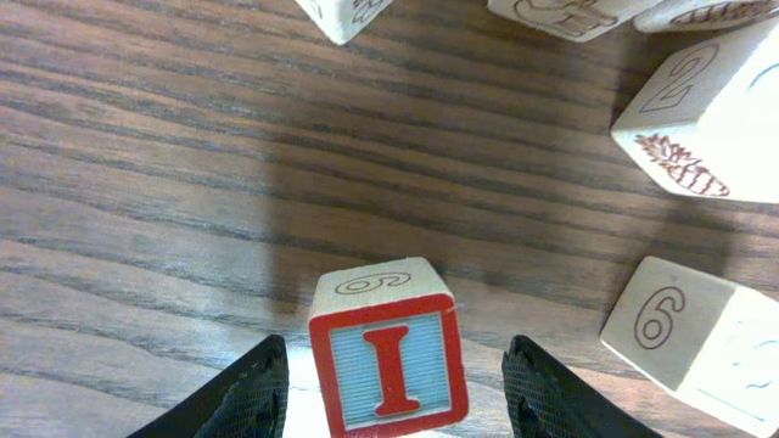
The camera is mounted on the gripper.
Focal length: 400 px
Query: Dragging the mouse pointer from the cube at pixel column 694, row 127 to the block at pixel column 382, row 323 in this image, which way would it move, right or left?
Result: Left
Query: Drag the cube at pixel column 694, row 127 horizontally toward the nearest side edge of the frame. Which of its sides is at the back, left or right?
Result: Left
